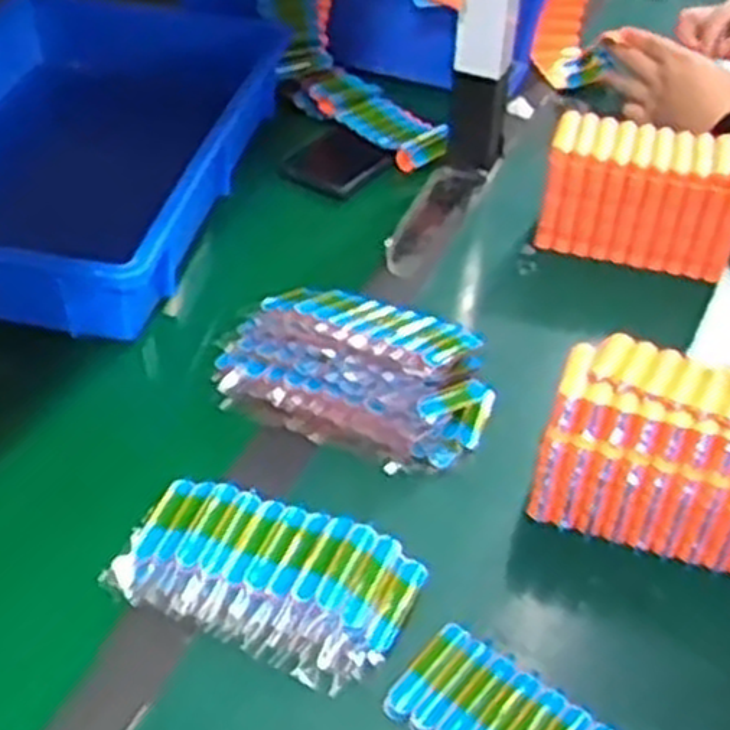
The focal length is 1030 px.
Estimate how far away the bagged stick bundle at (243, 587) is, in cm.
59.6
